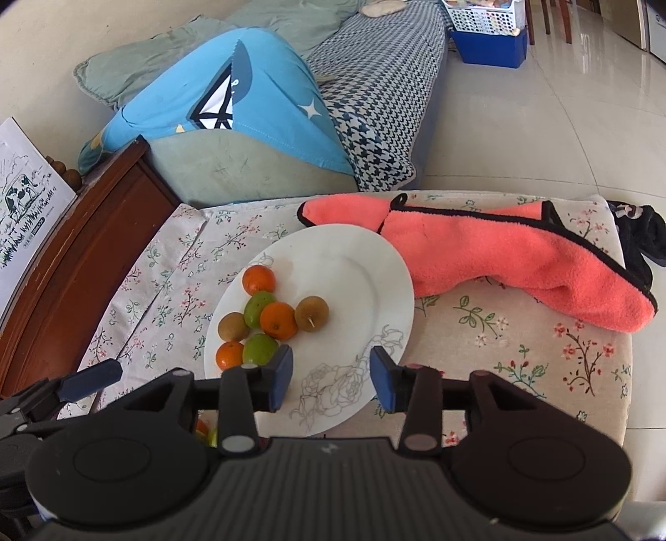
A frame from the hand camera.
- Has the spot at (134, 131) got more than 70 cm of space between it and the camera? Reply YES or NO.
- NO
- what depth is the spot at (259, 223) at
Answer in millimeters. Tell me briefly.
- From the viewpoint of this photo, the spot at (259, 223) is 410 mm away.
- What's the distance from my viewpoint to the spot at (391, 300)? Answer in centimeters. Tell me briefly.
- In this image, the depth of the spot at (391, 300) is roughly 23.2 cm.
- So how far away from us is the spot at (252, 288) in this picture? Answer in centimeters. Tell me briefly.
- The z-distance from the camera to the spot at (252, 288) is 29.3 cm.
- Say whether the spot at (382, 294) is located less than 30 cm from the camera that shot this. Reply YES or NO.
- YES
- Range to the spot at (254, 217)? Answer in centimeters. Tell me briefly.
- The spot at (254, 217) is at a depth of 42.2 cm.
